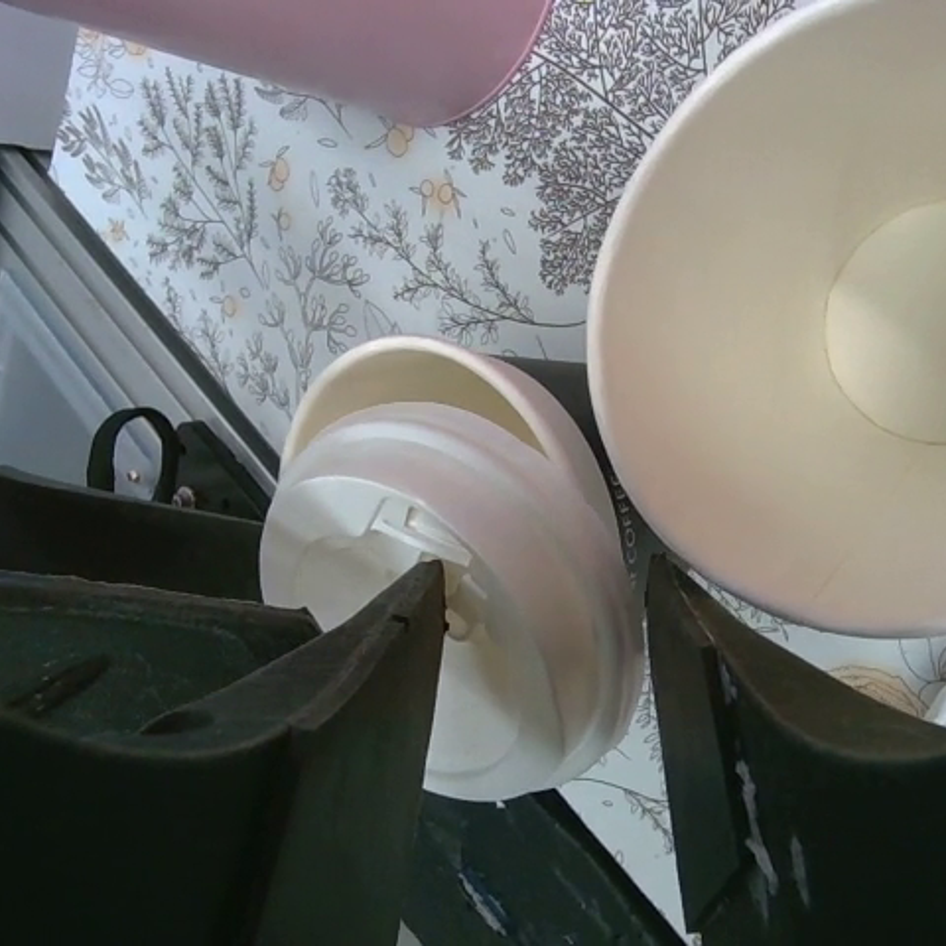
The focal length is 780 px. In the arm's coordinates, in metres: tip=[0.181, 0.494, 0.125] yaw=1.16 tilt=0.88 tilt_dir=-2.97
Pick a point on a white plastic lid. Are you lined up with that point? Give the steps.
White plastic lid: pixel (405, 483)
Where the gripper would land if lowered straight down: (545, 581)
Error right in the picture ≈ -0.015 m
Error up in the picture ≈ 0.021 m
Picture right, in the arm's axes = (cos(yaw), sin(yaw)) = (cos(1.16), sin(1.16)) = (0.399, 0.917)
Picture up, in the arm's axes = (-sin(yaw), cos(yaw)) = (-0.917, 0.399)
Move = error right × picture right + error up × picture up = -0.015 × (0.399, 0.917) + 0.021 × (-0.917, 0.399) = (-0.025, -0.005) m
Goal = tip + move = (0.181, 0.494) + (-0.025, -0.005) = (0.156, 0.489) m
Length of the move = √((-0.025)² + (-0.005)²) = 0.025 m
Lined up (within 0.02 m)? 0.025 ≥ 0.02, so no
